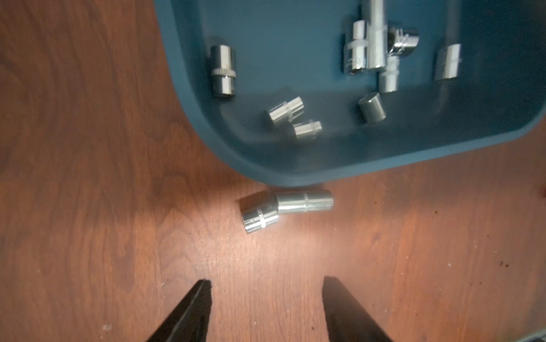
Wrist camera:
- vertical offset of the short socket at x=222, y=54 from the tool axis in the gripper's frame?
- 9.6 cm up
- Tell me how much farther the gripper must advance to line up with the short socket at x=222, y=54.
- Approx. 7.3 cm
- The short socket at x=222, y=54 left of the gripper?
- Yes
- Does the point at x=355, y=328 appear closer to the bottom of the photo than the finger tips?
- Yes
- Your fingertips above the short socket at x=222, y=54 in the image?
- No
